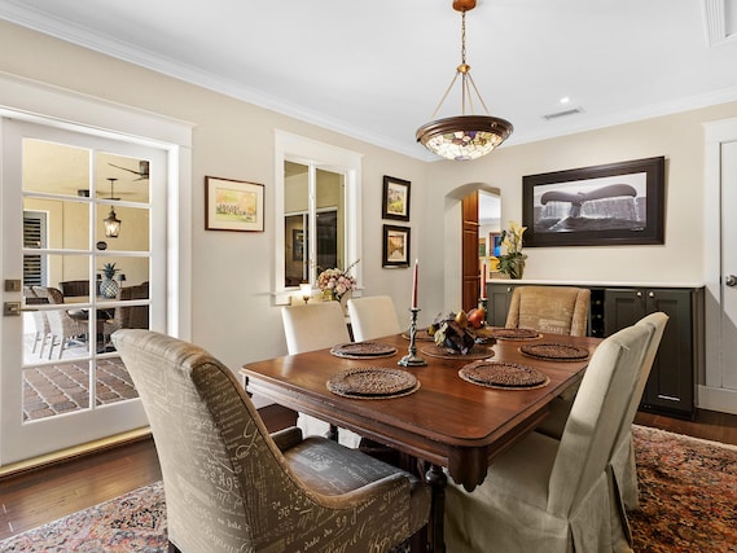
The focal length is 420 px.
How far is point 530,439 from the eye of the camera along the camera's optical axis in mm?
1598

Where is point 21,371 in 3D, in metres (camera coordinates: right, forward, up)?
(-1.95, 2.36, -0.53)

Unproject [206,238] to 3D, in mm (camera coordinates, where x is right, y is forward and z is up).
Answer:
(-1166, 3017, 270)

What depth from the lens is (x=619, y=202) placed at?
12.1 ft

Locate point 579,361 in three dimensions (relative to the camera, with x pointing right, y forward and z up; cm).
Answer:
(92, 182, -37)

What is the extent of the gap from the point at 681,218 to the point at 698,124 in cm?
75

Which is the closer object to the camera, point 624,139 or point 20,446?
point 20,446

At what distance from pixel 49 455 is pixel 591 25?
13.0 feet

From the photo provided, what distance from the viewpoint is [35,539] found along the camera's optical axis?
5.75 ft

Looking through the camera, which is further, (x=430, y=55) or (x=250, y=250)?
(x=250, y=250)

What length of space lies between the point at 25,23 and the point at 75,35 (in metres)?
0.22

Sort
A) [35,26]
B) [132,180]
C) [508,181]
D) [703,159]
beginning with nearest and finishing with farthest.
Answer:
1. [35,26]
2. [132,180]
3. [703,159]
4. [508,181]

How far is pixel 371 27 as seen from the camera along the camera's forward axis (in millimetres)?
2391

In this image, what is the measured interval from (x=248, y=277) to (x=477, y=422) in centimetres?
248

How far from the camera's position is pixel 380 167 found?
4421mm

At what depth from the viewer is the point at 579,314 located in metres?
2.84

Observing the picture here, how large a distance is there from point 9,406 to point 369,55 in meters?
2.94

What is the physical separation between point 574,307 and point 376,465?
206 centimetres

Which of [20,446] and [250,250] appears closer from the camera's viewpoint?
[20,446]

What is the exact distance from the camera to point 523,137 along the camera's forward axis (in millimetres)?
4208

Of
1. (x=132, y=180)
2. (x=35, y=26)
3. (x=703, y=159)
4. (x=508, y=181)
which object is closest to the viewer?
(x=35, y=26)

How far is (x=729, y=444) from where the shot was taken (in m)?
2.69

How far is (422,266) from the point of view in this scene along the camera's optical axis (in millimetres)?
4931
